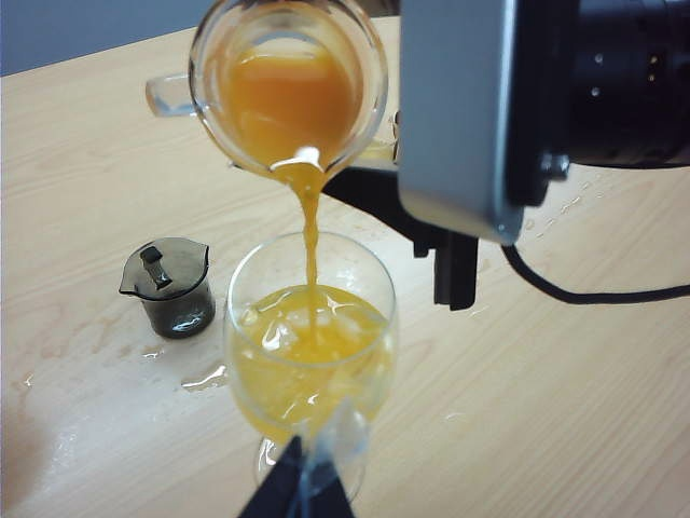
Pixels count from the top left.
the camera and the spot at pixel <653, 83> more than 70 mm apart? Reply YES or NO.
YES
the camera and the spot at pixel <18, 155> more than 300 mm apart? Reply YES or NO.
YES
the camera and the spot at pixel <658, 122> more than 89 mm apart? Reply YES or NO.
YES
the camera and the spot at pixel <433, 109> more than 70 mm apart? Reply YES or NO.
YES
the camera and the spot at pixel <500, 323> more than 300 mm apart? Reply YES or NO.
YES
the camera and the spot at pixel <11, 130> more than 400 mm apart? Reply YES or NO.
YES
